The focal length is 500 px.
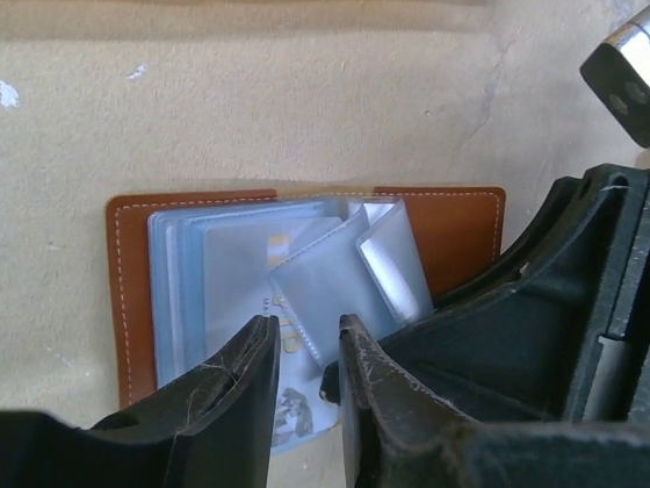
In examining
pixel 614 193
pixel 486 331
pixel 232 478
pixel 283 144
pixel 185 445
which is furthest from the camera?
pixel 283 144

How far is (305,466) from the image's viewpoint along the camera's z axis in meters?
0.216

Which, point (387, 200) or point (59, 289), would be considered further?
point (387, 200)

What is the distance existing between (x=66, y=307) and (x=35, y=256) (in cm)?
1.9

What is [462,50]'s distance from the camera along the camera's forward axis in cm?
21.5

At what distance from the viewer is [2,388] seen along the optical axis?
15.8 centimetres

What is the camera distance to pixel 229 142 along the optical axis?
0.176m

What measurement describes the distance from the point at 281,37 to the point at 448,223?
0.102 metres

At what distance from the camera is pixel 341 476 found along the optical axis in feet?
0.742

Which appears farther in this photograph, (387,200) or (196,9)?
(387,200)

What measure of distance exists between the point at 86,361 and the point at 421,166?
0.150 metres

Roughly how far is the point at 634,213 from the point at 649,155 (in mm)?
51

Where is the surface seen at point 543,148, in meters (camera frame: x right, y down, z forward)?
(0.110, -0.048, 0.248)

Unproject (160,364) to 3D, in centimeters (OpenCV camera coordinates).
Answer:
(-5.8, 4.2, 17.6)

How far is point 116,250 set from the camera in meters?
0.165

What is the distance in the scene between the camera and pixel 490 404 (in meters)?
0.160

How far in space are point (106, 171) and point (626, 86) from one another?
0.580 feet

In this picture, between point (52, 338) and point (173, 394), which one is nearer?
point (173, 394)

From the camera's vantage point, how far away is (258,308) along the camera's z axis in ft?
0.586

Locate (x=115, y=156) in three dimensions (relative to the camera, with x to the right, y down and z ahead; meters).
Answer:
(-0.067, -0.028, 0.161)

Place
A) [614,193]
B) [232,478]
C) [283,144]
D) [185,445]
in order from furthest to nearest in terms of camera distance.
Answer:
[283,144] → [614,193] → [232,478] → [185,445]

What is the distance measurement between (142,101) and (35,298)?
7.1 cm

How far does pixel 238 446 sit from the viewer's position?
8.1 centimetres
